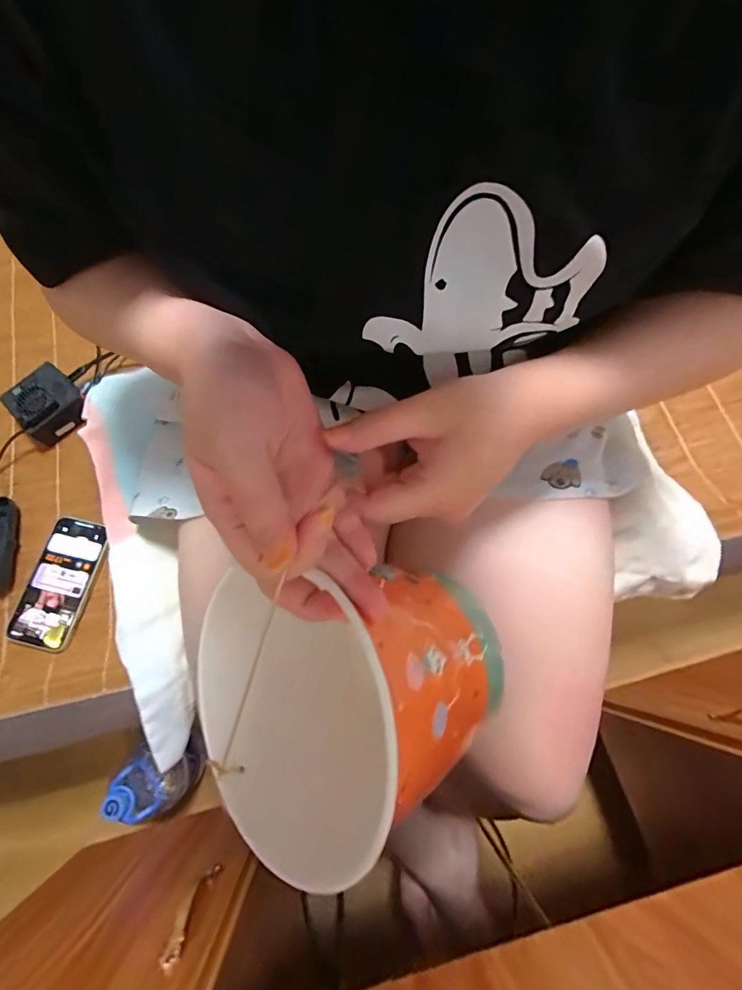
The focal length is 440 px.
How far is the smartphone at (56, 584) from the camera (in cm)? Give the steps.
Opposite edges: (92, 523), (33, 647)
Actual size parallel to the image plane ~ 16.4 cm
Size in pixels = sqrt((92 - 33)**2 + (647 - 523)**2) = 137 px
Depth = focal length * actual size / size in pixels = 440 * 16.4 / 137 = 52.7 cm
